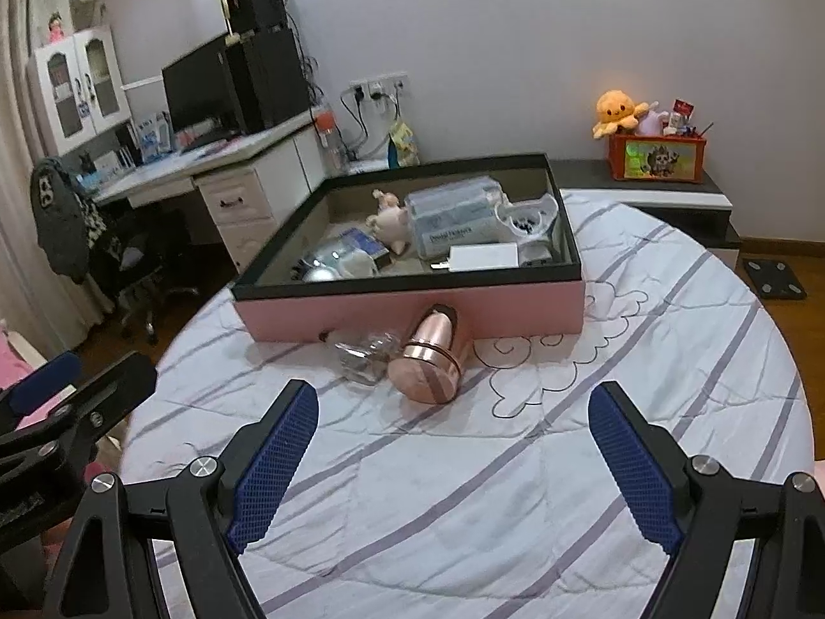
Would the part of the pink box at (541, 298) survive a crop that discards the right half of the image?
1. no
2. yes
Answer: 1. no
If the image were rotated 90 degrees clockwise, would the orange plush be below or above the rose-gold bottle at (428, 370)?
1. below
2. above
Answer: 1. below
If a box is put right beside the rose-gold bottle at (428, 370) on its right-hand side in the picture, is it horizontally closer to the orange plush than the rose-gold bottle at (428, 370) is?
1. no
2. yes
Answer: 2. yes
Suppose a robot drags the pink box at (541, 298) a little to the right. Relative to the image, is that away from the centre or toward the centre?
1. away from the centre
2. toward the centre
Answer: 1. away from the centre
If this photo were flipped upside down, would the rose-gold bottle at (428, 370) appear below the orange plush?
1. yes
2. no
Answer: 2. no
